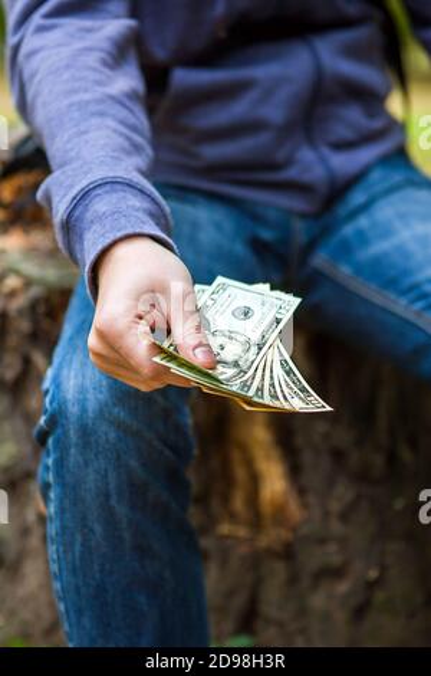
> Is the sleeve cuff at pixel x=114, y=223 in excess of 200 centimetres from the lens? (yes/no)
No.
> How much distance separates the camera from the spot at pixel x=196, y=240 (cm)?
Approximately 166.7 centimetres.
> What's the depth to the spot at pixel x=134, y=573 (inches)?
Approximately 60.6 inches.
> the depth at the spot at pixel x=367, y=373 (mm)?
Approximately 1976 millimetres.
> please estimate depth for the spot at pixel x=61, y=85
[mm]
Approximately 1524 millimetres.
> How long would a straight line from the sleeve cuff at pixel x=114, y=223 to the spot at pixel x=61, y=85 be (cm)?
Approximately 21.2 centimetres.
